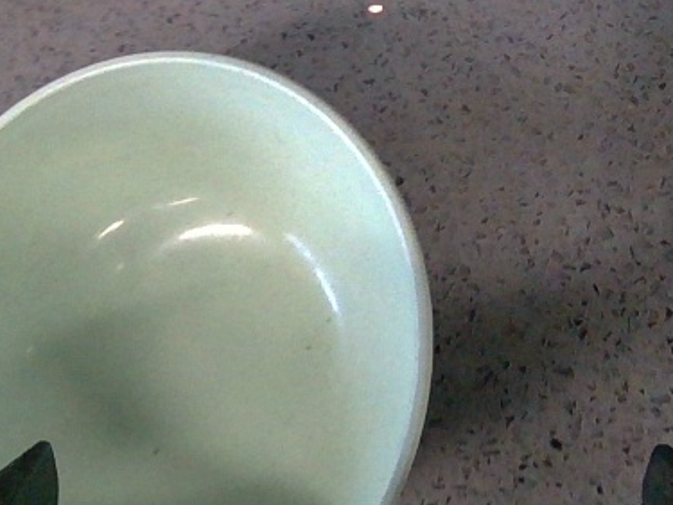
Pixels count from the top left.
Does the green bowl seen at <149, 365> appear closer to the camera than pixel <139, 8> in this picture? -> yes
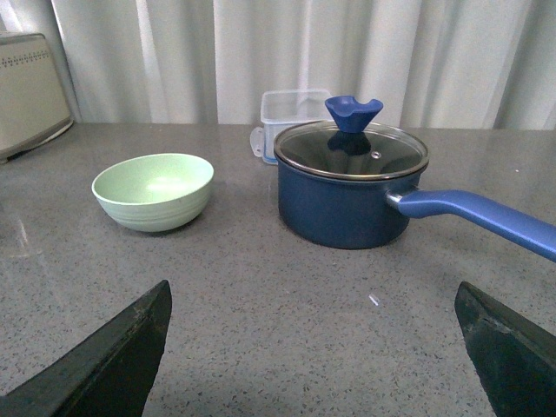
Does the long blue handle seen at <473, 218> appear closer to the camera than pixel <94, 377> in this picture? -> no
